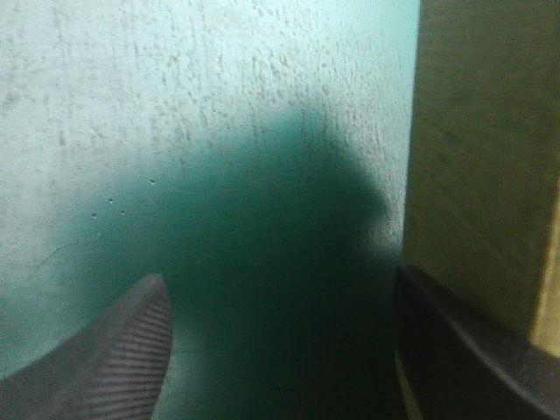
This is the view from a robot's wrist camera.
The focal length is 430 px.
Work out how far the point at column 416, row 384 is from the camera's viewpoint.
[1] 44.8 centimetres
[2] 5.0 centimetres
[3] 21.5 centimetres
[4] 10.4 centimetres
4
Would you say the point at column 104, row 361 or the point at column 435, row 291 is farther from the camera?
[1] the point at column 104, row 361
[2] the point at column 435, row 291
2
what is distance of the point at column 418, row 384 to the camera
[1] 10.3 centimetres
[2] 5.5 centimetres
1
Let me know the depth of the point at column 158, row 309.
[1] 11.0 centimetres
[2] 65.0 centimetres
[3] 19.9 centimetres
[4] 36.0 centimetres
1
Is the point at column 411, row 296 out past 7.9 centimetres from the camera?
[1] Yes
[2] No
1
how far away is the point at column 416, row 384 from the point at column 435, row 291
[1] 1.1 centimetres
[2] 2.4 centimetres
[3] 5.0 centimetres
2
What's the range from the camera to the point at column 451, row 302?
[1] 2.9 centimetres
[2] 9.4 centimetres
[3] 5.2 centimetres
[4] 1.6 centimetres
2
